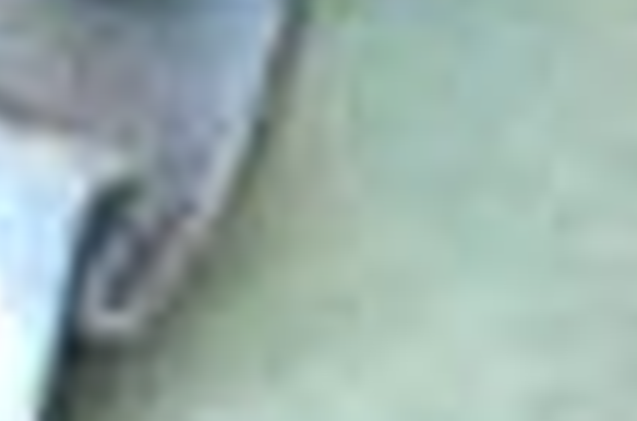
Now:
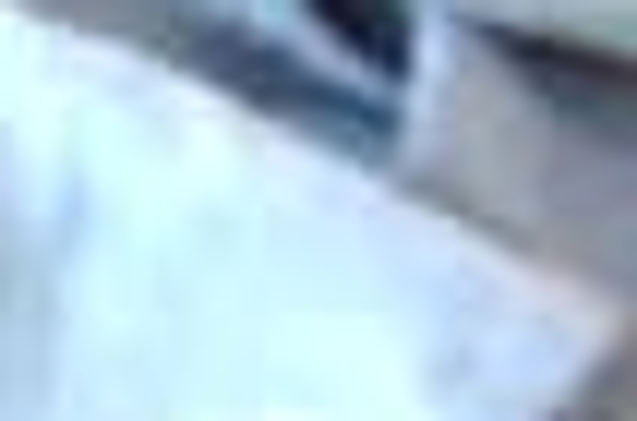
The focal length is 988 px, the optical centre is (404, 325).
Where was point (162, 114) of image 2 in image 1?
out of view
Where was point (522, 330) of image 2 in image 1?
[14, 201]
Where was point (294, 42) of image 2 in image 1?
out of view
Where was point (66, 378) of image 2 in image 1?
out of view
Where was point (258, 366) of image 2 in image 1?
out of view
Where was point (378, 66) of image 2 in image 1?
out of view
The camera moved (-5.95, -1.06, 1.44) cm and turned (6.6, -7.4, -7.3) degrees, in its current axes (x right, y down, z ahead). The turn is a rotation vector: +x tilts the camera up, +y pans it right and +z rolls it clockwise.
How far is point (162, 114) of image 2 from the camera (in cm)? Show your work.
Match in image 1: out of view, so can't triangulate
Depth ≈ 17.5 cm
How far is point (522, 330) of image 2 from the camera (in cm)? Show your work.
Match in image 1: (14, 201)
Lens distortion: too large to triangulate
Depth ≈ 15.4 cm
